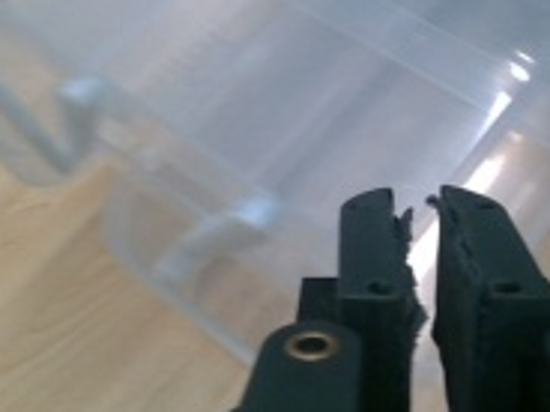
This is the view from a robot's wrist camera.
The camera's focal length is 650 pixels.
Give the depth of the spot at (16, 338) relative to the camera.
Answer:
34.2 cm
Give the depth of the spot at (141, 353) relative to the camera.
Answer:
32.8 cm
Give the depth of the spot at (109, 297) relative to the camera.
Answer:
34.5 cm
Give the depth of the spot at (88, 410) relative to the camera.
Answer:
31.8 cm
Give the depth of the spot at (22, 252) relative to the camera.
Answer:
36.5 cm
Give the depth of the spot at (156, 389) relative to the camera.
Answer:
31.8 cm
